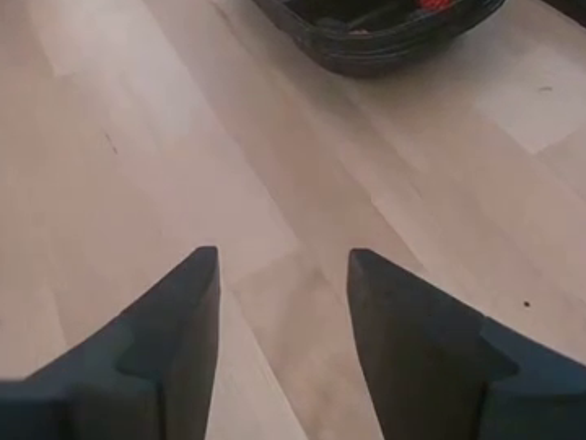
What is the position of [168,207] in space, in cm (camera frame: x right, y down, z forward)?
(-7.7, -0.8, 32.1)

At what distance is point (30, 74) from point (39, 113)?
53 mm

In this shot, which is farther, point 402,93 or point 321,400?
point 402,93

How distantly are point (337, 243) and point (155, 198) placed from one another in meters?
0.118

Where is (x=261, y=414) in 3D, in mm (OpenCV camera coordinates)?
(-15, 89, 248)

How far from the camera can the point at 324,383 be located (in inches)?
9.96

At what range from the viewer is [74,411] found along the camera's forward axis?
1.47 inches

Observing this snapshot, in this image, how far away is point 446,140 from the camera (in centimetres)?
32.4

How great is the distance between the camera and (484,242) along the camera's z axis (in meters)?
0.284

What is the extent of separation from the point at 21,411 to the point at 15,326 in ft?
0.958

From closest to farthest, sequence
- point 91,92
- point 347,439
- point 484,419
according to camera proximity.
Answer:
point 484,419
point 347,439
point 91,92

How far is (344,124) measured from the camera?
0.341 m

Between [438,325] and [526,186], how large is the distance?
250mm

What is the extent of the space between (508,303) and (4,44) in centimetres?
44.5

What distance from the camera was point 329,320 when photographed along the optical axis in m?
0.269

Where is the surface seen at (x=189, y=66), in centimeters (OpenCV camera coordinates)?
(-7.9, -11.7, 39.1)

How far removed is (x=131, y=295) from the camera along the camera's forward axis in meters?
0.290

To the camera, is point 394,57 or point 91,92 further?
point 91,92

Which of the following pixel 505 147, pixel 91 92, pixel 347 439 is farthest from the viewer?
pixel 91 92

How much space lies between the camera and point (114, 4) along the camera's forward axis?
450mm

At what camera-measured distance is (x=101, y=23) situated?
0.437m

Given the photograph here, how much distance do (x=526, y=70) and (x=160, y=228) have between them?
251mm

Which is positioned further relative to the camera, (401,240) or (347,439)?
(401,240)
